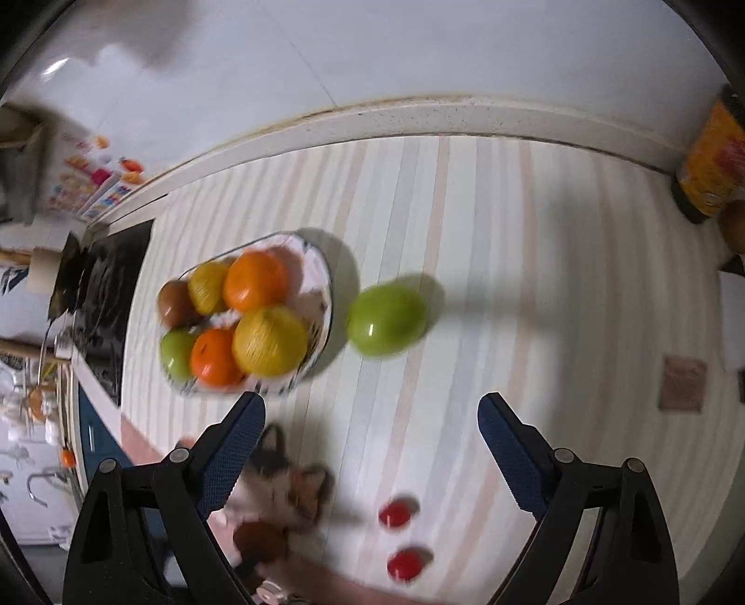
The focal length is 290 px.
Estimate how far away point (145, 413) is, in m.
0.36
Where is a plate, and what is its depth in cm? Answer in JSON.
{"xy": [321, 275], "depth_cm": 24.7}
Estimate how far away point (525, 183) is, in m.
0.22
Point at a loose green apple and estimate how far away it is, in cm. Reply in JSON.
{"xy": [386, 313], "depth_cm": 19.4}
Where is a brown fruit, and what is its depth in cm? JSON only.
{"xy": [260, 540], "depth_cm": 20.4}
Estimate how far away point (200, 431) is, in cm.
30.2
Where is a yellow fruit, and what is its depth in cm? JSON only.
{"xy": [270, 339], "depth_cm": 20.7}
